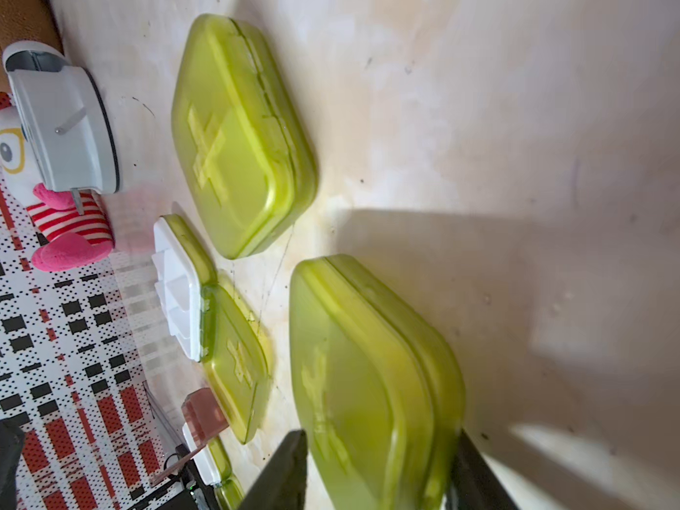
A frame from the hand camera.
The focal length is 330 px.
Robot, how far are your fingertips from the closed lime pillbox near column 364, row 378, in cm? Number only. 2.9
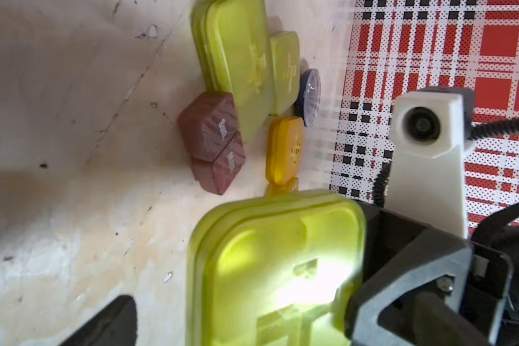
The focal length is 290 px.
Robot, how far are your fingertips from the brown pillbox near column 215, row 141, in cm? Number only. 10.6
